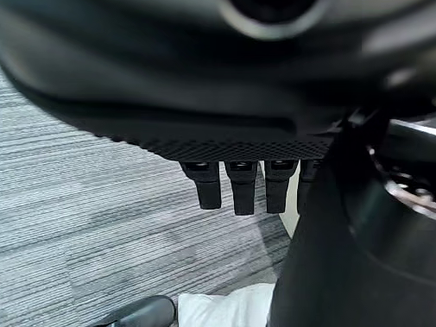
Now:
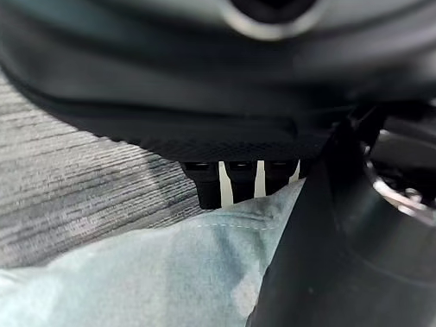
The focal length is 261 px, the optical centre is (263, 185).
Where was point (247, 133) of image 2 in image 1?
on the gripper
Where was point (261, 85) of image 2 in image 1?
on the gripper
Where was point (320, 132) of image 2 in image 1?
on the gripper
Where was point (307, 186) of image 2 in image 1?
on the gripper
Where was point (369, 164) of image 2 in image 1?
on the gripper
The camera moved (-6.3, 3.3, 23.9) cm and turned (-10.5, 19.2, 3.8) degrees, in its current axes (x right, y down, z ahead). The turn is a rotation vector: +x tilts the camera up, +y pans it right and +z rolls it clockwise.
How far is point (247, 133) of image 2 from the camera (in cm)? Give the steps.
Same point in image 1: it moves with the camera, so can't triangulate
Depth ≈ 7.4 cm
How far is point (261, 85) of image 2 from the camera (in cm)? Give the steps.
Same point in image 1: it moves with the camera, so can't triangulate
Depth ≈ 5.7 cm
